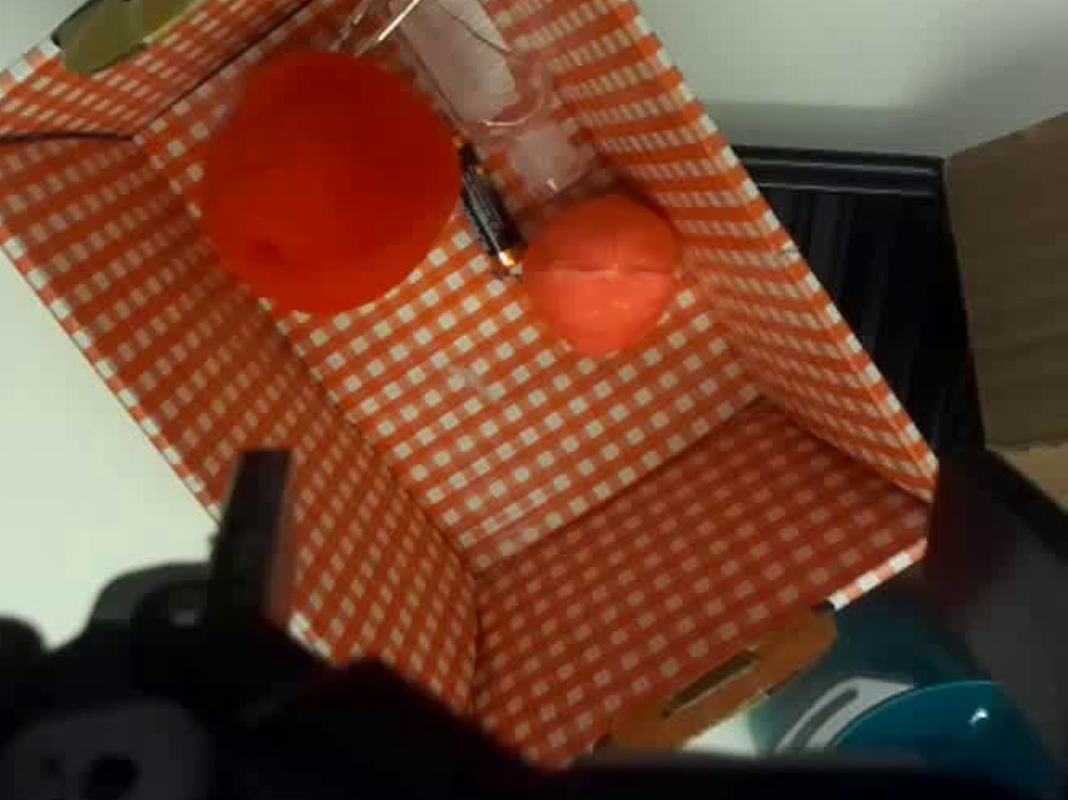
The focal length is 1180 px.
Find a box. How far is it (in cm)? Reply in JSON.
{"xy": [577, 514], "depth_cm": 44.3}
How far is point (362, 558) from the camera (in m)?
0.393
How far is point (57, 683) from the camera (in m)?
0.110
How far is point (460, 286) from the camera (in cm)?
42.4
